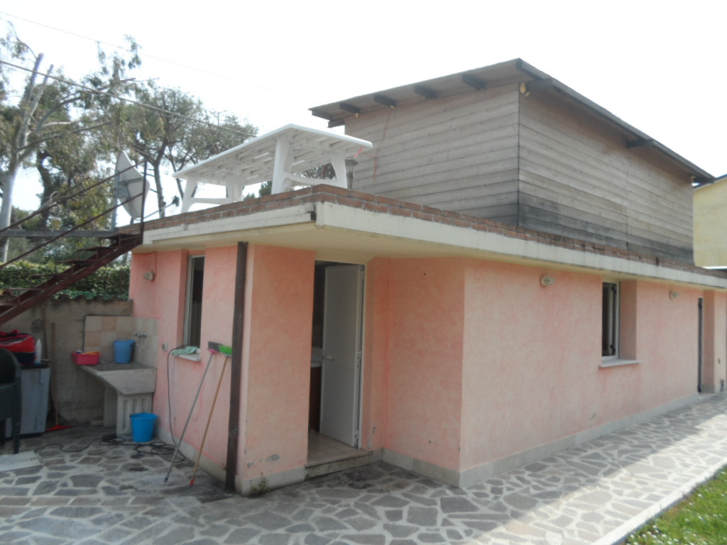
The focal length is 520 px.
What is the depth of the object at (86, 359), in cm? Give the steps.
Edge pixels: (72, 358), (99, 358)
Physical size: about 33.9 cm
Size in the image = 99 - 72 = 27 px
Depth = focal length * physical size / size in the image = 520 * 33.9 / 27 = 652.9 cm
